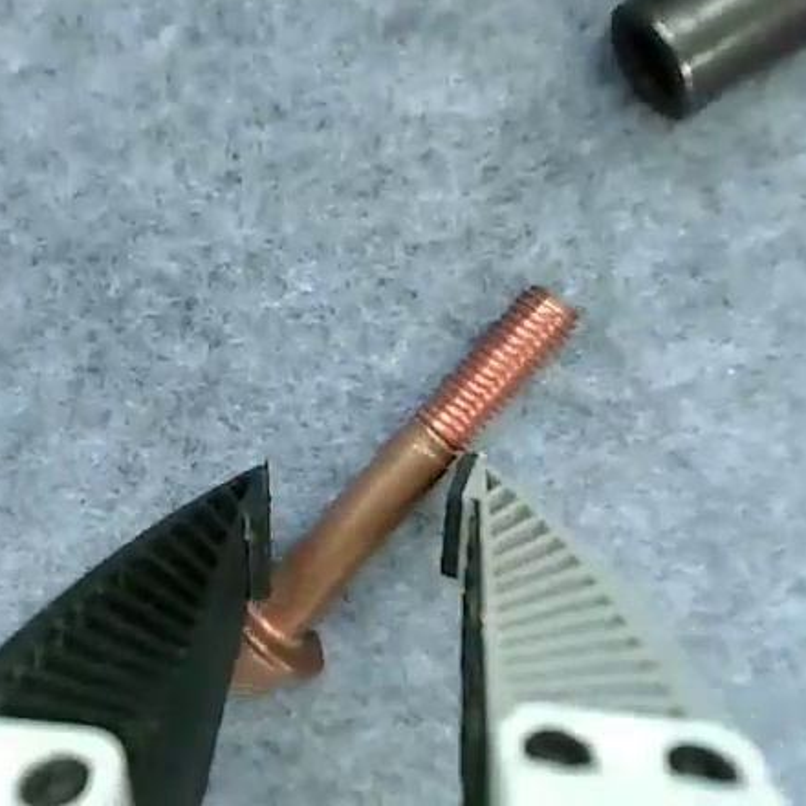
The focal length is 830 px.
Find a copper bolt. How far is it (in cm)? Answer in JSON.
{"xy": [281, 645], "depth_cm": 12.8}
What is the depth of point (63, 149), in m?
0.12
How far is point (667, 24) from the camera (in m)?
0.10
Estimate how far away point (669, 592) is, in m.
0.13
